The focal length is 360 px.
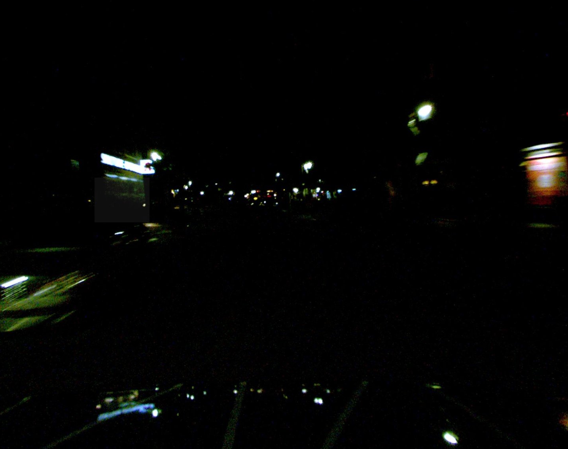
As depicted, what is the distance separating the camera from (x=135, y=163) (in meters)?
23.0

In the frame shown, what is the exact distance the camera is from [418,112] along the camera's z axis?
20.6 meters

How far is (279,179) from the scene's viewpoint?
141 ft

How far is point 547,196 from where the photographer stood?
16.0 m

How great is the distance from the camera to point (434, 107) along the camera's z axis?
70.1ft

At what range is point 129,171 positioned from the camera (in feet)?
70.8

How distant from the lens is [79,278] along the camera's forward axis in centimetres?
417
